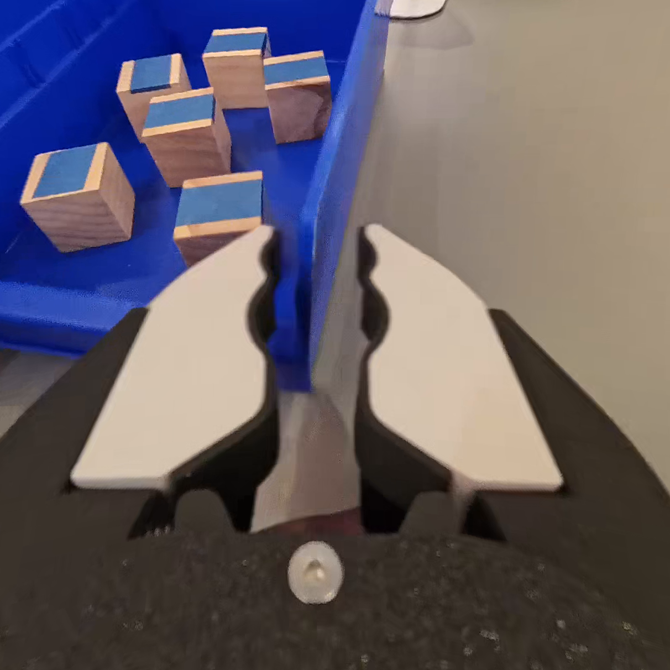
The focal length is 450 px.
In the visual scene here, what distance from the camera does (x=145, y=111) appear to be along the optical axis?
0.855 feet

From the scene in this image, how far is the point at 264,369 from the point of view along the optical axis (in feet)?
0.265

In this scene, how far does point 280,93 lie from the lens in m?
0.241

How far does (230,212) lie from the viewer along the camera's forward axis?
0.627ft

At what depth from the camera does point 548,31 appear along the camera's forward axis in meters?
0.327

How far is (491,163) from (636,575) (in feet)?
0.800

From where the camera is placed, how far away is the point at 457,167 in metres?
0.257

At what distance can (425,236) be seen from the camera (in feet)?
0.760

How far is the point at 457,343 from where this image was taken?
3.45 inches

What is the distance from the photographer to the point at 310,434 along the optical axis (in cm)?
18.5

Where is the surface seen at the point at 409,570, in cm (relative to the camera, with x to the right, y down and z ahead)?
(0.8, 2.5, 5.5)

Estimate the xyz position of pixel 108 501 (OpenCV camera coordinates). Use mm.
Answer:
(-31, 21, 63)

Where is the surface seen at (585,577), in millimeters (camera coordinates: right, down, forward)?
(29, 27, 59)
